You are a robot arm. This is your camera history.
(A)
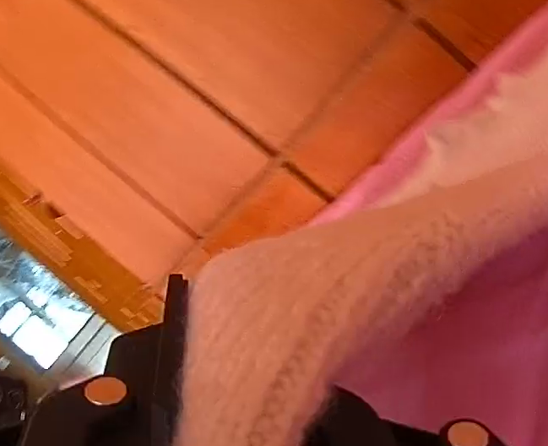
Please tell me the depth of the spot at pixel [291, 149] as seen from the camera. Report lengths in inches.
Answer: Around 38.3 inches.
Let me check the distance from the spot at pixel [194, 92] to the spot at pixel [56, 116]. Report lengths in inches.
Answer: Around 16.9 inches.
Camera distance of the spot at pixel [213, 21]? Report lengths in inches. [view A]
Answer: Around 33.0 inches.
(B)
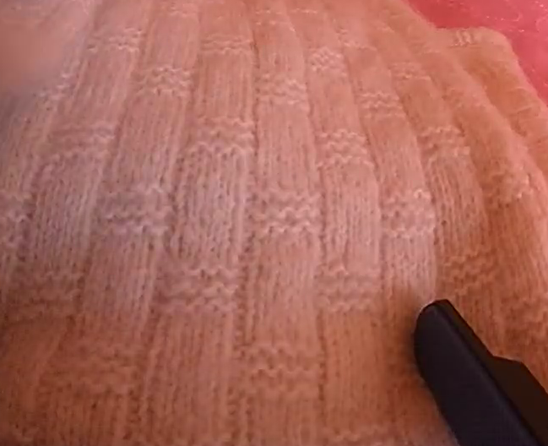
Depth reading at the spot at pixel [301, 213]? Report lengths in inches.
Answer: Around 5.1 inches.
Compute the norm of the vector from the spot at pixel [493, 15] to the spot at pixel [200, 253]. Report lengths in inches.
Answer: Around 14.7 inches.
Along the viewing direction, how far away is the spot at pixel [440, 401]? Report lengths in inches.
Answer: Around 4.1 inches.
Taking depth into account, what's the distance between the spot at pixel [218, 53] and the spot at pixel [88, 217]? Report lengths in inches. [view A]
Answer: Around 28.6 inches.
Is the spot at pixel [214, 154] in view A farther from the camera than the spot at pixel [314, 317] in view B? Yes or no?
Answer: Yes.
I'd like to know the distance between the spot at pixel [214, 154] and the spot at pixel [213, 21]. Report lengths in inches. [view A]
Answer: Around 11.7 inches.
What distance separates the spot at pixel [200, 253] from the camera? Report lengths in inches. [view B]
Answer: Around 4.7 inches.
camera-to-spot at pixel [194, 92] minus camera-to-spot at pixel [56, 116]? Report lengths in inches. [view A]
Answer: Around -8.2 inches.
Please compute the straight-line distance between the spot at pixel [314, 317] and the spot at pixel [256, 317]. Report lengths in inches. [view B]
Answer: Around 0.5 inches.
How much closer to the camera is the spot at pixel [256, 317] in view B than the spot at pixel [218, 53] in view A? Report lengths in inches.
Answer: 30.2 inches.
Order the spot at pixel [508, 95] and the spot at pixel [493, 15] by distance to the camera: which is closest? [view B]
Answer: The spot at pixel [508, 95].
